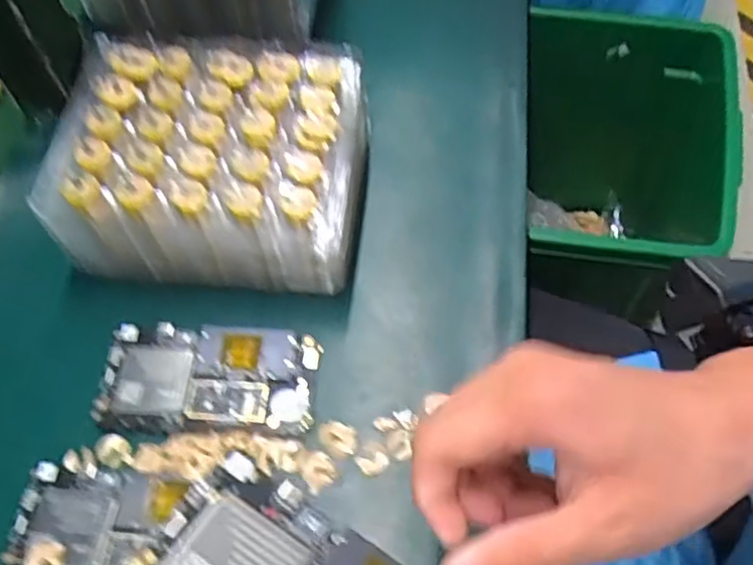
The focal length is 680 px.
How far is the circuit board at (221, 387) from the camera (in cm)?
40.6
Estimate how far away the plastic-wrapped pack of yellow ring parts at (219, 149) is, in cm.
43.3
